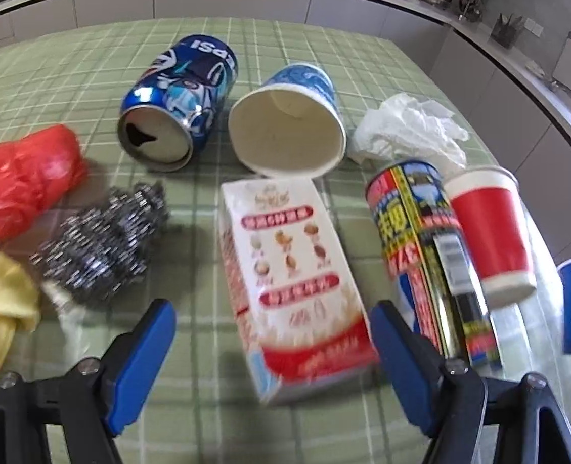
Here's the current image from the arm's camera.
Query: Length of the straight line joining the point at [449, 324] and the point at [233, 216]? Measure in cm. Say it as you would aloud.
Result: eleven centimetres
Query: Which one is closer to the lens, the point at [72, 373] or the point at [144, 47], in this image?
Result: the point at [72, 373]
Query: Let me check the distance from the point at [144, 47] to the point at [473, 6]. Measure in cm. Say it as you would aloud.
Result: two hundred forty centimetres
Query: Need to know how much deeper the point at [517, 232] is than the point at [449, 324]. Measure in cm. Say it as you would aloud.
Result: three centimetres
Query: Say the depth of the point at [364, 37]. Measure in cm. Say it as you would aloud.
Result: forty-four centimetres
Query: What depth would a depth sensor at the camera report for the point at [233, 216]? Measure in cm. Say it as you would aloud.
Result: fifteen centimetres
